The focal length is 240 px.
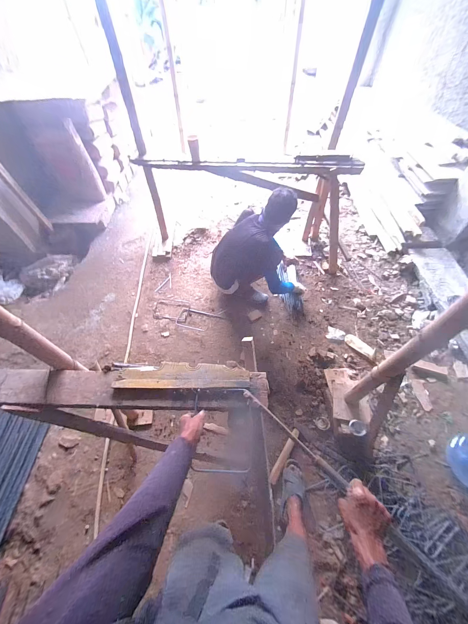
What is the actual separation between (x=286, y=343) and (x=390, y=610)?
1.388m

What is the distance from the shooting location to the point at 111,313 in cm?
200.0

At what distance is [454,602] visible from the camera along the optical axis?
1.054 m

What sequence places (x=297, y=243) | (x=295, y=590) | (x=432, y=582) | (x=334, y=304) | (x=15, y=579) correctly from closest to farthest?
(x=295, y=590), (x=432, y=582), (x=15, y=579), (x=334, y=304), (x=297, y=243)

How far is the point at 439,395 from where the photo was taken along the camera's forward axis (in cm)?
157.4

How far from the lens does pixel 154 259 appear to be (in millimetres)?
2284

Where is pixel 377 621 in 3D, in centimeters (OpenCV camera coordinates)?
(23.6, 51.2, 39.5)

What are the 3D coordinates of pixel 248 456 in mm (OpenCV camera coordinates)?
(83, 850, 1409)

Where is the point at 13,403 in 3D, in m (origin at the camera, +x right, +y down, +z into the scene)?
(-0.794, 0.329, 0.861)

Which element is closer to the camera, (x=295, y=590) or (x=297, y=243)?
(x=295, y=590)

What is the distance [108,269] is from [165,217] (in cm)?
75.8

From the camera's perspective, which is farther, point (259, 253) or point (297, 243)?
point (297, 243)

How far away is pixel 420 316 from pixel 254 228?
58.90 inches

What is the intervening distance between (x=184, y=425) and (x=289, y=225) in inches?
101.08

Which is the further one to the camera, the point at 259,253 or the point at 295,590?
the point at 259,253

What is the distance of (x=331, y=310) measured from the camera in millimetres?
1966

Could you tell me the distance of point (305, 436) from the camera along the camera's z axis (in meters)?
1.431

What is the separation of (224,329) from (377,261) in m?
1.674

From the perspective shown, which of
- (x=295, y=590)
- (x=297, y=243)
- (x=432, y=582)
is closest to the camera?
(x=295, y=590)

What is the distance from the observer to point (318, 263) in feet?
7.484

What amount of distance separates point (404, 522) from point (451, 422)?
2.211 feet

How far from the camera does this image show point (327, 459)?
1352mm

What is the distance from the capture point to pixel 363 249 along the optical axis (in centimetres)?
243.0
